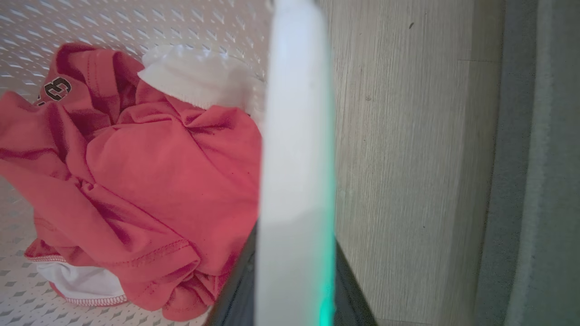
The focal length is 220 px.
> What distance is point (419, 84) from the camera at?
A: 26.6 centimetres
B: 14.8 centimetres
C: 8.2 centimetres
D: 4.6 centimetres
A
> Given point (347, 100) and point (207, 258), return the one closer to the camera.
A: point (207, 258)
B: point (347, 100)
A
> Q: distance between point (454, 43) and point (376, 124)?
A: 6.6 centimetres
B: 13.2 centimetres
B
